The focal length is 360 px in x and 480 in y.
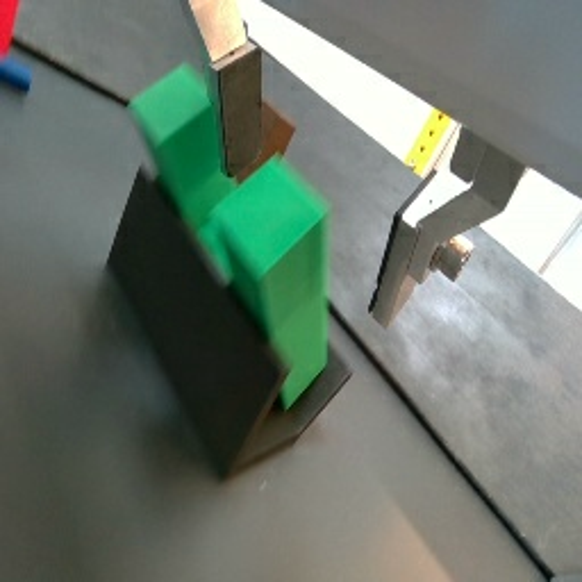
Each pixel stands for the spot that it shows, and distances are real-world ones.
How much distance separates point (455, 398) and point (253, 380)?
0.257 meters

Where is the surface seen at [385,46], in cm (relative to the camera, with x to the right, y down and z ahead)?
(2.0, -3.6, 6.9)

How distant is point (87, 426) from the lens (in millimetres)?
129

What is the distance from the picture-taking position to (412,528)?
20.7 centimetres

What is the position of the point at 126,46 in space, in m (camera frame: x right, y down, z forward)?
(-0.194, -0.228, 0.434)

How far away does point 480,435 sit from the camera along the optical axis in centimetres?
31.2

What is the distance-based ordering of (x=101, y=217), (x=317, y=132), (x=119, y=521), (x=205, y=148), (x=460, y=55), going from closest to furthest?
(x=460, y=55) → (x=119, y=521) → (x=205, y=148) → (x=101, y=217) → (x=317, y=132)

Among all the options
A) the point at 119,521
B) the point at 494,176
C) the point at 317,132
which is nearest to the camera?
the point at 494,176

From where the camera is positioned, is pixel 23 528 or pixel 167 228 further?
pixel 167 228

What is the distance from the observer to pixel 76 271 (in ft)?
0.596

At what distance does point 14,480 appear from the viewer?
0.340ft

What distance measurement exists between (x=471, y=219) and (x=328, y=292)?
0.976ft

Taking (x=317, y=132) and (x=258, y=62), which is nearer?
(x=258, y=62)

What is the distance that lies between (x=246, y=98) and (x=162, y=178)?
53 mm

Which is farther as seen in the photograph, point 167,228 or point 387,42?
point 167,228

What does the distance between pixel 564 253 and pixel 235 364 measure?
0.466 m

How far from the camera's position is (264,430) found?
0.175 metres

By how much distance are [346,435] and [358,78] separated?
49.2cm

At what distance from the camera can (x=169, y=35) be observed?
1.586ft

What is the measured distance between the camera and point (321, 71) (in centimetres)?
60.6

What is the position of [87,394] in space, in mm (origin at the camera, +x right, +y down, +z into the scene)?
(-77, 29, 137)

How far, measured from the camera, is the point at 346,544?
167 millimetres

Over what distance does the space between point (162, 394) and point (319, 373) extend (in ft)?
0.287
